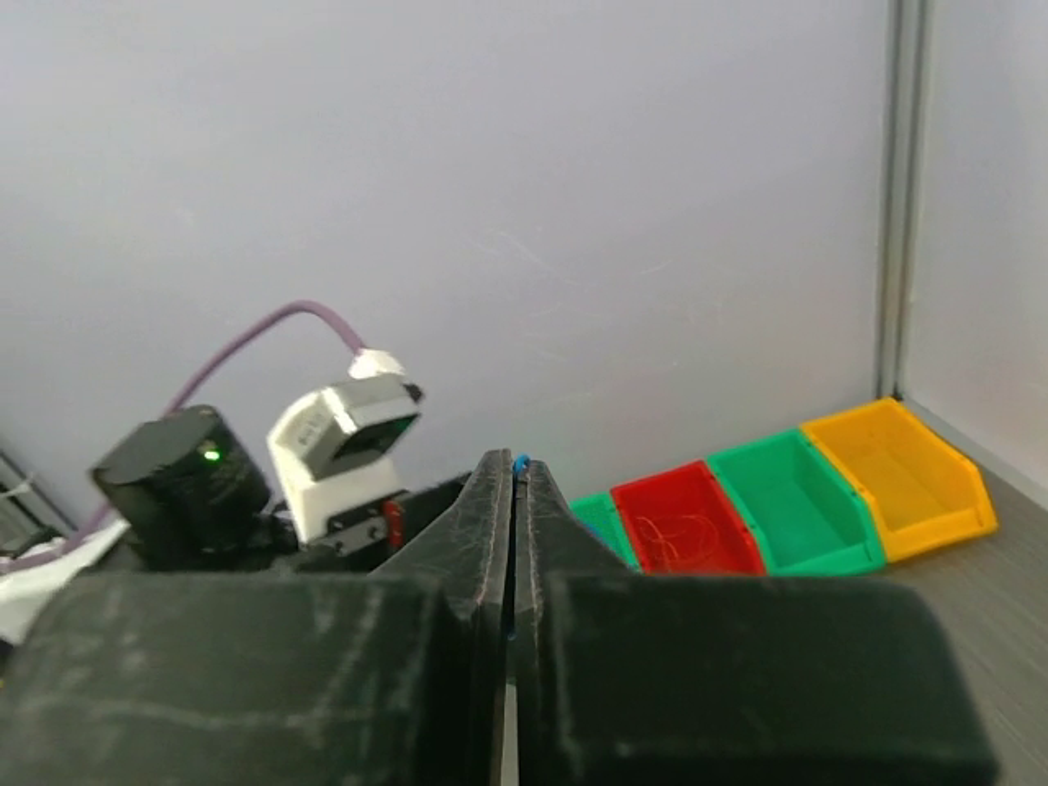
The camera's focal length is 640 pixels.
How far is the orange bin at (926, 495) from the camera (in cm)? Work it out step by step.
Real size ≈ 18.1 cm
Edges: (861, 407), (952, 543)
Size in the image = sqrt((952 - 861)^2 + (543 - 407)^2) = 164 px
Distance from the camera = focal length * real size / size in the image = 640 * 18.1 / 164 = 70.6 cm
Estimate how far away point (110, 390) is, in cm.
66.0
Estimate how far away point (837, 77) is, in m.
0.669
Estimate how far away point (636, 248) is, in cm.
71.4
